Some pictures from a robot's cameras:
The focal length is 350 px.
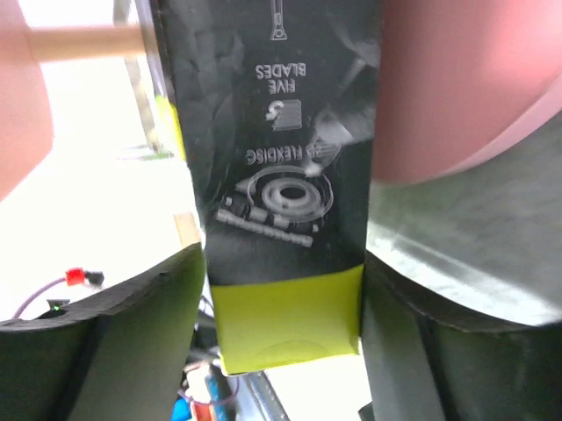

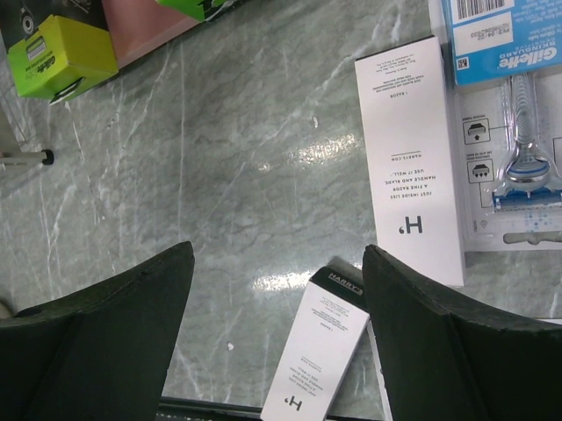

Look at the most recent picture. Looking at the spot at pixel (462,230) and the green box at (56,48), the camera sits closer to the spot at pixel (462,230).
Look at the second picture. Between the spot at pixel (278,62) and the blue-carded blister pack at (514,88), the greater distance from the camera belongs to the spot at pixel (278,62).
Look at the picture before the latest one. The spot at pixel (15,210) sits 31.3 inches from the camera.
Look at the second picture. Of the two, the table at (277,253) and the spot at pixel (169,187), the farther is the spot at pixel (169,187).
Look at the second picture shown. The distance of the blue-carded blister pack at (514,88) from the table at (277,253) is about 9.1 inches.
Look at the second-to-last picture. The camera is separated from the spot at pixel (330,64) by 3.5 inches.
